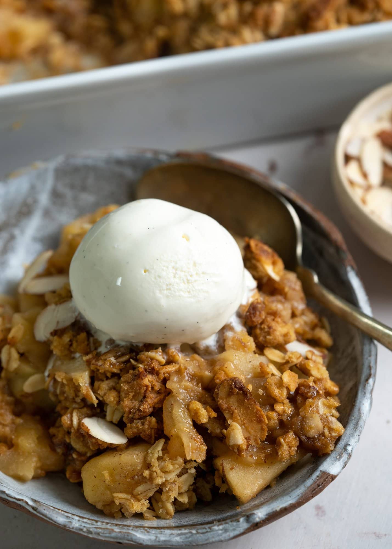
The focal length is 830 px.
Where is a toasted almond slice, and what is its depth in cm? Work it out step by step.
Pixel: (372, 160)
Edge pixels: (370, 137), (374, 186)
Apparent size = √((374 − 370)² + (186 − 137)²) = 49 px
True size ≈ 2.0 cm
Distance = focal length × true size ÷ apparent size = 830 × 2.0 ÷ 49 = 33.9 cm
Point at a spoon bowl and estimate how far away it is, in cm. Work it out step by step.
Pixel: (228, 204)
Edge pixels: (151, 169), (301, 235)
Apparent size = √((301 − 151)² + (235 − 169)²) = 164 px
True size ≈ 6.2 cm
Distance = focal length × true size ÷ apparent size = 830 × 6.2 ÷ 164 = 31.4 cm
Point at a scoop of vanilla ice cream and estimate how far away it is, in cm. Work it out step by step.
Pixel: (157, 274)
Edge pixels: (70, 269), (244, 277)
Apparent size = √((244 − 70)² + (277 − 269)²) = 174 px
True size ≈ 5.3 cm
Distance = focal length × true size ÷ apparent size = 830 × 5.3 ÷ 174 = 25.3 cm
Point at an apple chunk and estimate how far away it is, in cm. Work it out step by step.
Pixel: (249, 475)
Edge pixels: (223, 477), (302, 456)
Apparent size = √((302 − 223)² + (477 − 456)²) = 82 px
True size ≈ 2.4 cm
Distance = focal length × true size ÷ apparent size = 830 × 2.4 ÷ 82 = 24.3 cm
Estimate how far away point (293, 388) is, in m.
0.248
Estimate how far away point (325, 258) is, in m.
0.295
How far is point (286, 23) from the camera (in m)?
0.353
